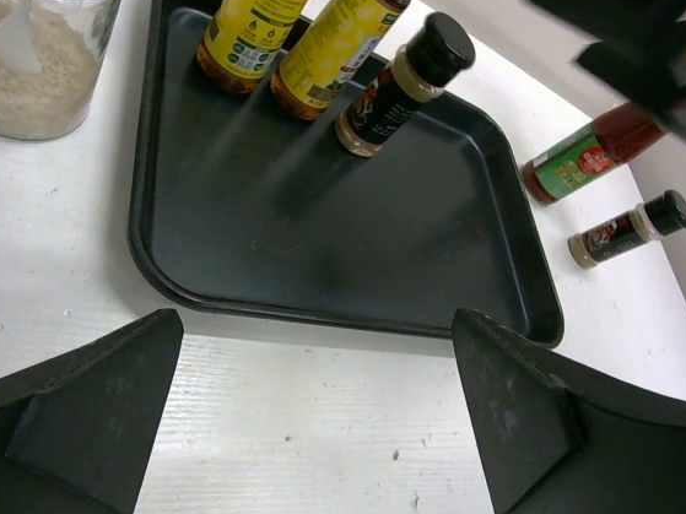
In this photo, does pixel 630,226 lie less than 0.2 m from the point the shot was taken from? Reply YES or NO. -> NO.
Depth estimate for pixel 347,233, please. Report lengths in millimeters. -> Approximately 322 mm.
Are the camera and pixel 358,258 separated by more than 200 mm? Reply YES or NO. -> YES.
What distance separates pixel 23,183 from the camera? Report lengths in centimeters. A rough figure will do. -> Approximately 21 cm.
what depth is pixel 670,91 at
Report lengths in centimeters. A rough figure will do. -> Approximately 22 cm.
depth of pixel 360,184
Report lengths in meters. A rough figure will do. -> Approximately 0.35 m.
